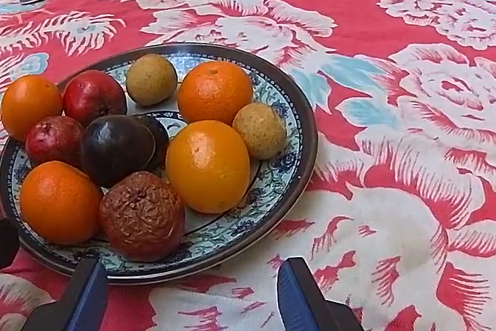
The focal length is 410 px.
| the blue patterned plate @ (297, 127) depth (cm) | 18.0 |
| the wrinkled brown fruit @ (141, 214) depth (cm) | 13.5 |
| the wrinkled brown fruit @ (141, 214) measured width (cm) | 2.9 |
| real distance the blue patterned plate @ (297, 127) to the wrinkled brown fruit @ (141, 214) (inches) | 3.3 |
